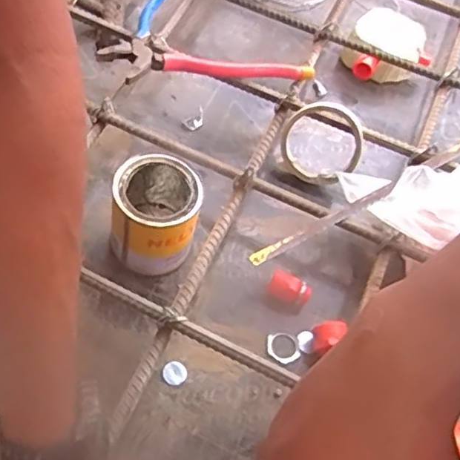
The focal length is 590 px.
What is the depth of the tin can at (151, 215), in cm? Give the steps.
Edges: (156, 153), (156, 276)
Actual span: about 12.1 cm
Apparent span = 276 - 153 = 123 px
Distance from the camera = focal length * actual span / apparent span = 590 * 12.1 / 123 = 58.0 cm
